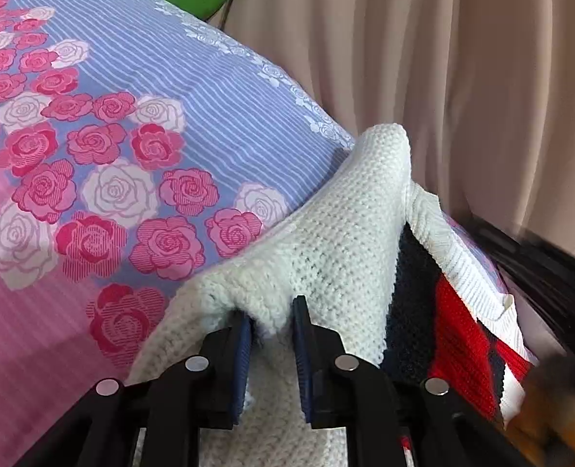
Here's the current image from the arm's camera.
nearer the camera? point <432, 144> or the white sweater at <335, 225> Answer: white sweater at <335, 225>
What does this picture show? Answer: A black gripper is pinching a white knitted garment with black and red parts, beside a blue and pink rose-patterned cloth and beige fabric.
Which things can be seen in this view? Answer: A white, black and red knitted garment, a rose-patterned cloth, beige fabric, black gripper jaws and a bit of something green.
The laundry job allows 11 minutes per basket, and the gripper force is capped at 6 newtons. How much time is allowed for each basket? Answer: Each basket is allowed 11 minutes.
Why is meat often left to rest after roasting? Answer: Resting helps the meat keep its juices when it is sliced.
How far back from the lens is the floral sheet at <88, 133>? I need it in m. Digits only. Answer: 0.121
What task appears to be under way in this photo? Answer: A gripper seems to be picking up or arranging a piece of knitted clothing.
